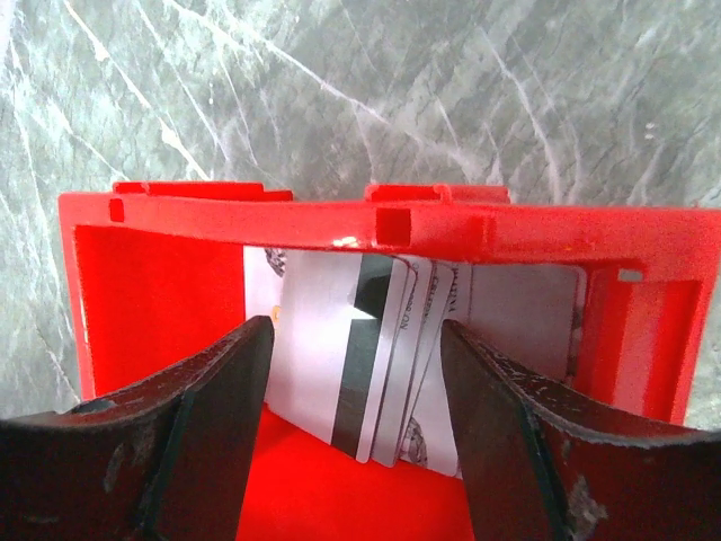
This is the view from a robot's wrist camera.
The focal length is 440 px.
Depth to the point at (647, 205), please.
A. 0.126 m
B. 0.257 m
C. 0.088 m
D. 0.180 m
A.
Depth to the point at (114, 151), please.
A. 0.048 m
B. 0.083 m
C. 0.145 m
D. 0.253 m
D.
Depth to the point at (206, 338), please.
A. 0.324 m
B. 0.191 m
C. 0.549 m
B.
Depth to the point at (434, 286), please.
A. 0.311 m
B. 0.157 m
B.
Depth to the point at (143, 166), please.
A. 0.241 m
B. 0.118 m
A.
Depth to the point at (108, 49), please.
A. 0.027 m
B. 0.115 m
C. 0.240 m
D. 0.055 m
C.
